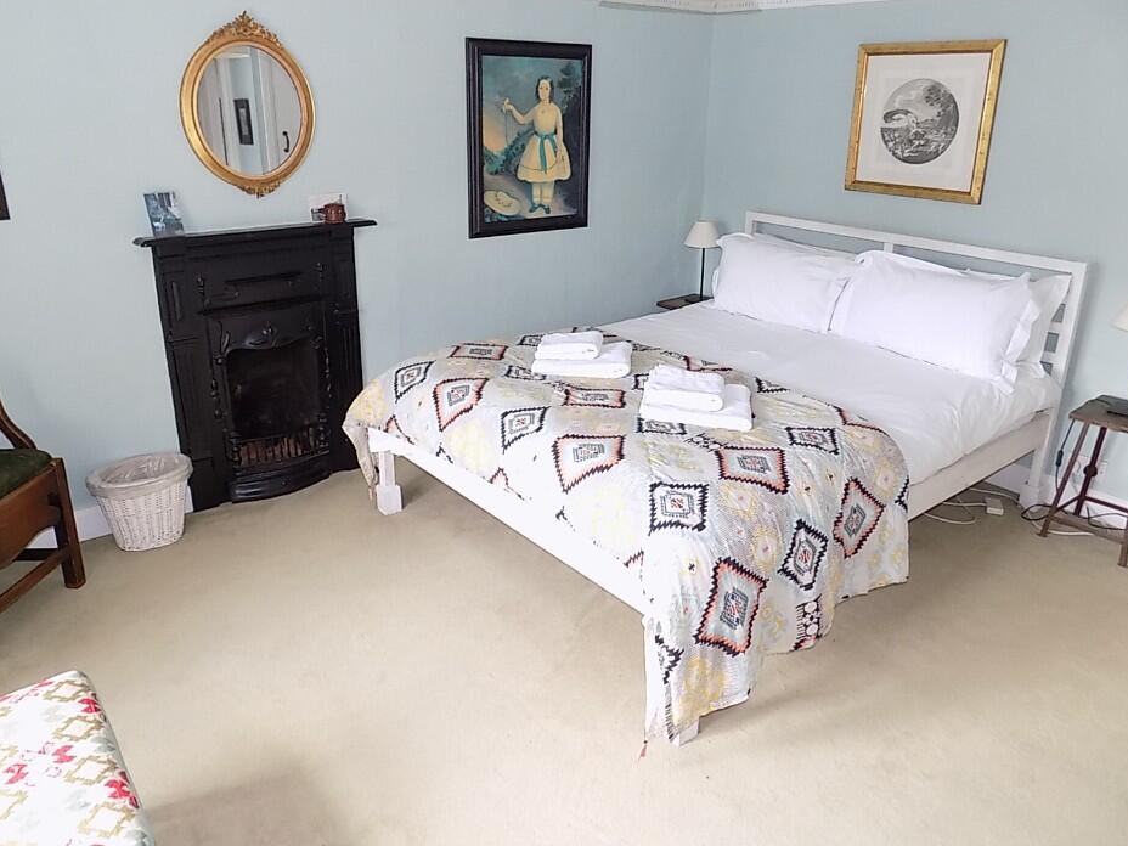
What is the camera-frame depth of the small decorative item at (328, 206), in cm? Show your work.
Opposite edges: (310, 208), (346, 208)
Actual size across the view ≈ 13.4 cm
Apparent size = 346 - 310 = 36 px
Focal length ≈ 830 px
Depth = focal length · actual size / apparent size = 830 · 13.4 / 36 = 308.9 cm
